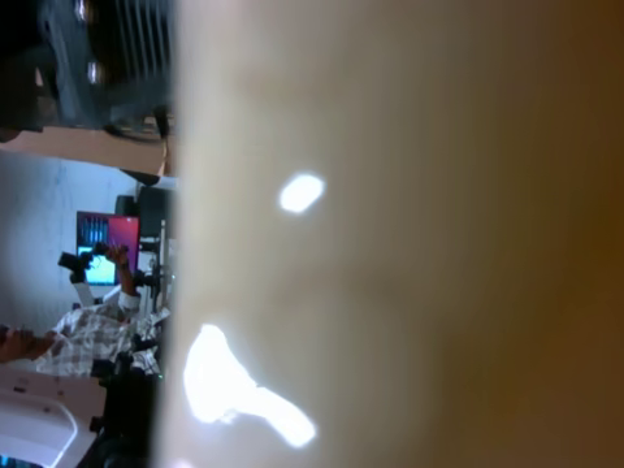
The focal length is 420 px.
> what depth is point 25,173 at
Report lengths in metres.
3.03 m
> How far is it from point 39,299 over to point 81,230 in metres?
0.65 m
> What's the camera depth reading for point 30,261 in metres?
3.12 m
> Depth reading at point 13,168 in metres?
3.01 m
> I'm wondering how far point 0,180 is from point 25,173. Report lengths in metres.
0.15 m
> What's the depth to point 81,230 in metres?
2.99 m
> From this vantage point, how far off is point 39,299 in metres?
3.16 m
